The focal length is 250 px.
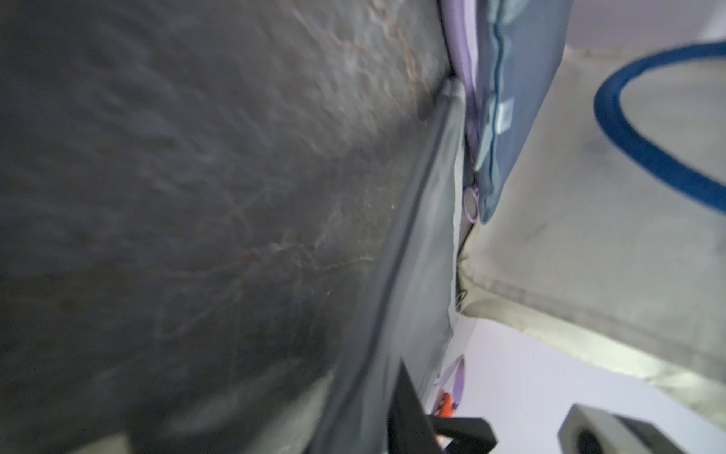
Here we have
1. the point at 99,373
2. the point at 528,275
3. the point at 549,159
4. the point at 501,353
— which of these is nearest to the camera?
the point at 99,373

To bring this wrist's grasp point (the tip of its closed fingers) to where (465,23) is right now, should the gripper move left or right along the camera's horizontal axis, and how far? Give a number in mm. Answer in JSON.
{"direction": "right", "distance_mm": 33}

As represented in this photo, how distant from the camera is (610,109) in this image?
18.8cm

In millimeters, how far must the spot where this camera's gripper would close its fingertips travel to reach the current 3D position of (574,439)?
144

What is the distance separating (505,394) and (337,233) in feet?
2.617

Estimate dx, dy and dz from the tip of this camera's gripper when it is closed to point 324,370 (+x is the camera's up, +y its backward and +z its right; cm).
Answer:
(-0.1, -0.1, -1.6)

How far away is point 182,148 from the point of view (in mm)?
40

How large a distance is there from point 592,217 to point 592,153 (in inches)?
2.17

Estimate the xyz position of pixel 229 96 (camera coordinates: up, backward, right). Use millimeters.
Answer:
(20, -43, -23)

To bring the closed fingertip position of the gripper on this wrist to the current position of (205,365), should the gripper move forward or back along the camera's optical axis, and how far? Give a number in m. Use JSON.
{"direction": "back", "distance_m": 0.041}

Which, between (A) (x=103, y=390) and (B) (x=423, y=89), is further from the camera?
(B) (x=423, y=89)

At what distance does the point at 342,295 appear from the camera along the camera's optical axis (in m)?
0.090

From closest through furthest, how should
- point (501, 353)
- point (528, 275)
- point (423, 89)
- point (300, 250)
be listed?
point (300, 250) → point (423, 89) → point (528, 275) → point (501, 353)

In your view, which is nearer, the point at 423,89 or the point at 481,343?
the point at 423,89

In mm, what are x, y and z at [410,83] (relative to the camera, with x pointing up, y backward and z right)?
(43, -84, 14)

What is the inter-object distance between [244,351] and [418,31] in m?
0.098

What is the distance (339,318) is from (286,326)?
0.026 m

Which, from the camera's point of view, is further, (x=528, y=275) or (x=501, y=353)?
(x=501, y=353)

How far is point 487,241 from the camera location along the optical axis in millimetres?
238

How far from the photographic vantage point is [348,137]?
69 millimetres

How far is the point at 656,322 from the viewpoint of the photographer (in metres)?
0.164

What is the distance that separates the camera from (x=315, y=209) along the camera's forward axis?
2.63 inches

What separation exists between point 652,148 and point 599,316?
0.109 meters

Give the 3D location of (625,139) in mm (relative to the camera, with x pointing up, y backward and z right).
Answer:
(54, -174, 177)

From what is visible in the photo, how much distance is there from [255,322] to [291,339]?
17 millimetres

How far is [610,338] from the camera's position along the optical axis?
17.2 centimetres

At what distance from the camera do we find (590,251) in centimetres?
19.2
